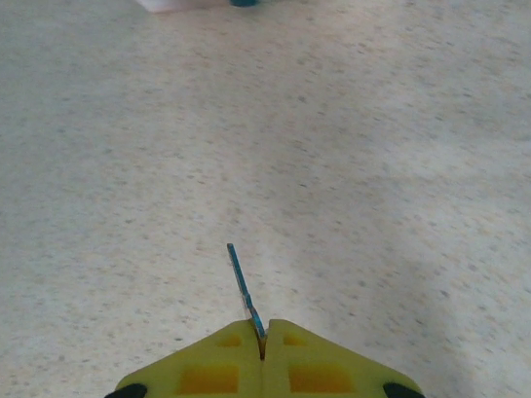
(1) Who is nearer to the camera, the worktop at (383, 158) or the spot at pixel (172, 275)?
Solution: the worktop at (383, 158)
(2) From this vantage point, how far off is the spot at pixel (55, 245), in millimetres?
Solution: 361 millimeters
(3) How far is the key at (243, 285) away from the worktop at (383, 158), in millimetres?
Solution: 136 millimeters
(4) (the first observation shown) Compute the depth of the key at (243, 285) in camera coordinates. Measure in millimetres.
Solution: 283 millimeters
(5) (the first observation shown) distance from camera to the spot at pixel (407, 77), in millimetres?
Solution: 270 millimeters
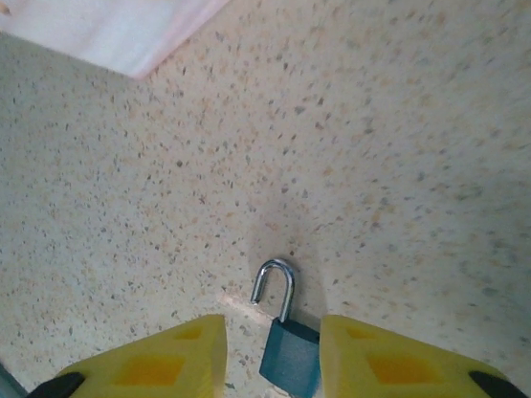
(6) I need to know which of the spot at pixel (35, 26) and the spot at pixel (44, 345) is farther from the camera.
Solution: the spot at pixel (44, 345)
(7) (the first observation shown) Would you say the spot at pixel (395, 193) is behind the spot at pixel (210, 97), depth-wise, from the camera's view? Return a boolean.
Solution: false
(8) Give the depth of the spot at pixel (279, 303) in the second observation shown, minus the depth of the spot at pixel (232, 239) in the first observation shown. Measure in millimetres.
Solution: -132 millimeters
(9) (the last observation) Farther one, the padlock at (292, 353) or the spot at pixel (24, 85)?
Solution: the spot at pixel (24, 85)
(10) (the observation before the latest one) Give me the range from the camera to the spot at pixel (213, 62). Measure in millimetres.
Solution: 332 millimeters
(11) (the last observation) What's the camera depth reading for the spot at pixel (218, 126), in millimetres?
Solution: 182 millimeters
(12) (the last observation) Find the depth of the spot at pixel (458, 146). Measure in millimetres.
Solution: 129 millimeters
